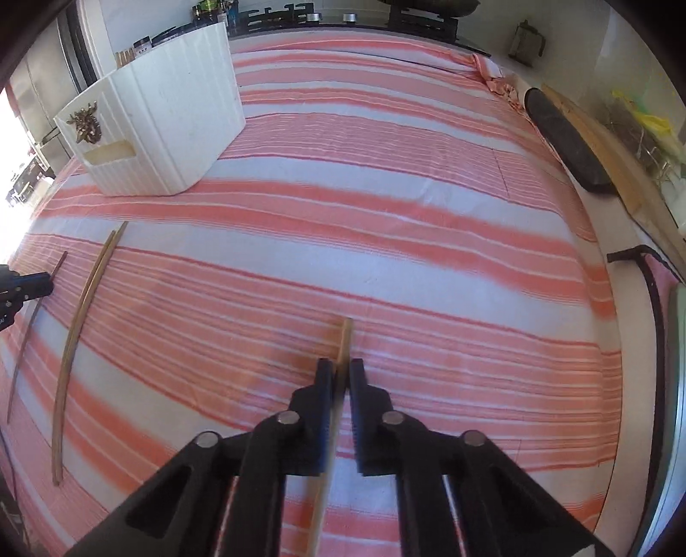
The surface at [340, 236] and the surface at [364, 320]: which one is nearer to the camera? the surface at [364, 320]
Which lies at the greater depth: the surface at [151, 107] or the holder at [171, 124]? the holder at [171, 124]
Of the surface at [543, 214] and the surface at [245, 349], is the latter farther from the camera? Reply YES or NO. NO
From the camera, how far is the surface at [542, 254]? 148 millimeters
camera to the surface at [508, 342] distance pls 127 millimeters
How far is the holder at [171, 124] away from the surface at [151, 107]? 24 millimeters
